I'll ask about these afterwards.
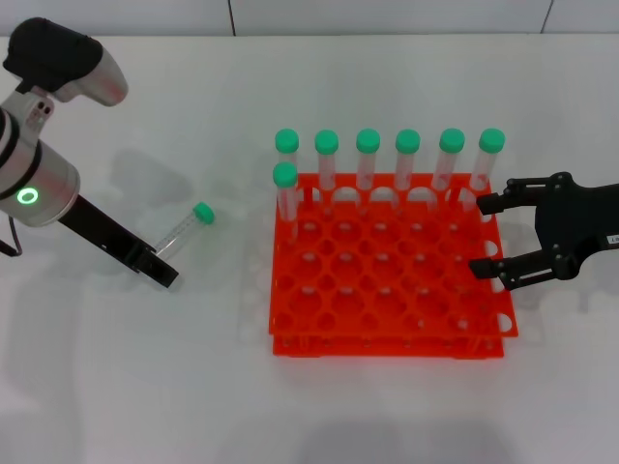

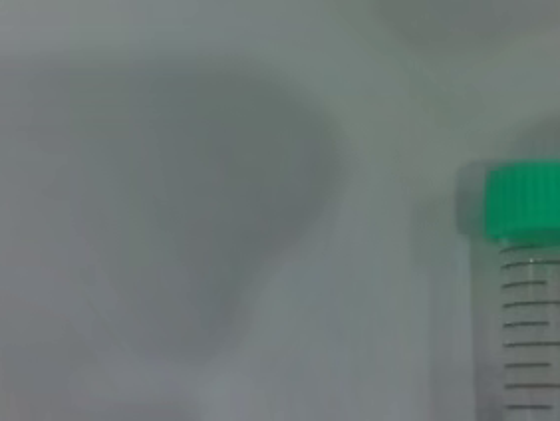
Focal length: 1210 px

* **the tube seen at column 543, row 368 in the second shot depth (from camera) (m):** 0.20
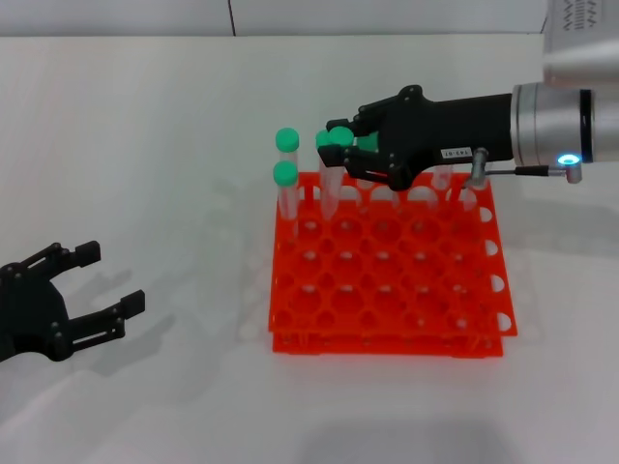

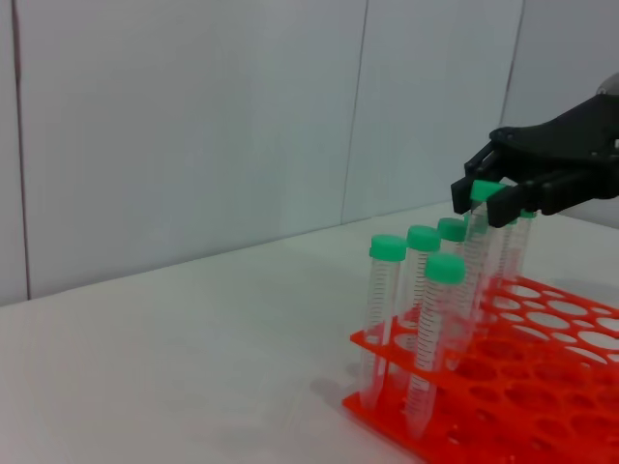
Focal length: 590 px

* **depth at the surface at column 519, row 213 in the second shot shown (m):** 0.19
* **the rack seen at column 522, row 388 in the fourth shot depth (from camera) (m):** 0.33
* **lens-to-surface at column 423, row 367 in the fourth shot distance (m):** 0.33
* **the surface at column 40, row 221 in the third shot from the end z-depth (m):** 0.20
